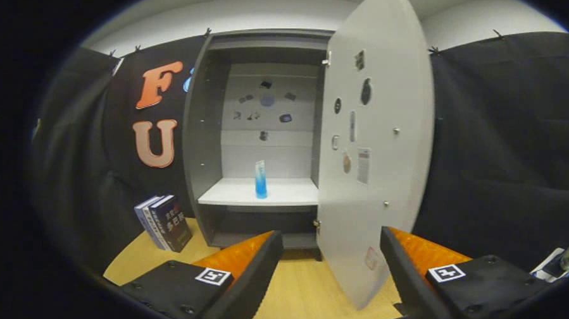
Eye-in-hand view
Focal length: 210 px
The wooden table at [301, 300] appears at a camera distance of 46.6cm.
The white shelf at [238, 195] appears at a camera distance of 68.1cm.
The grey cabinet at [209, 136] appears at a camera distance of 74.2cm.
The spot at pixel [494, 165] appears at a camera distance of 56.5cm.
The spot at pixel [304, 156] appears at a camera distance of 88.7cm.
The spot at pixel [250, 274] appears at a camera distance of 8.9cm.
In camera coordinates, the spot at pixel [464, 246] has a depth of 66.9cm.
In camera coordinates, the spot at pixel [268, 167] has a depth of 88.9cm.
